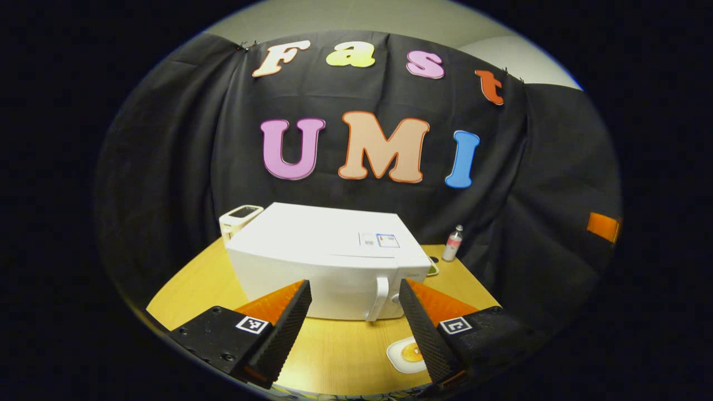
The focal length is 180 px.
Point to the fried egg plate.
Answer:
(410,354)

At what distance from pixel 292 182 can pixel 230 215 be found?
0.331 meters

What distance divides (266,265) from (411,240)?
1.070 feet

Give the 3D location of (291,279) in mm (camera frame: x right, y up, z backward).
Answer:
(-130, -171, -311)

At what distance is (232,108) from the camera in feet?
2.174

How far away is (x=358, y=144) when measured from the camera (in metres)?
0.706

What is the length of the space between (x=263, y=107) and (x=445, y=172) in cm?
95.9

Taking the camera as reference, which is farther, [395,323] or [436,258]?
[436,258]

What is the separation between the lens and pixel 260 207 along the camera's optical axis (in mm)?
756

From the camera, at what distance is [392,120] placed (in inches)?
26.24

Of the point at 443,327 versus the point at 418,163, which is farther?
the point at 418,163

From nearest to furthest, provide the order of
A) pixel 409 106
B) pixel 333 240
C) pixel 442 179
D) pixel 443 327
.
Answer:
pixel 443 327 → pixel 333 240 → pixel 409 106 → pixel 442 179

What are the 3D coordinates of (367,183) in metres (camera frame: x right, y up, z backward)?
(0.050, 0.100, -0.760)

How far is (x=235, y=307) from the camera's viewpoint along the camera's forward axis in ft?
1.134

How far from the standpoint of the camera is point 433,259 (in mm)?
727

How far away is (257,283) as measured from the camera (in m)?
0.314

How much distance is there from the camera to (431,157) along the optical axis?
72.1cm

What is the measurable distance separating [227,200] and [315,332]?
2.809ft
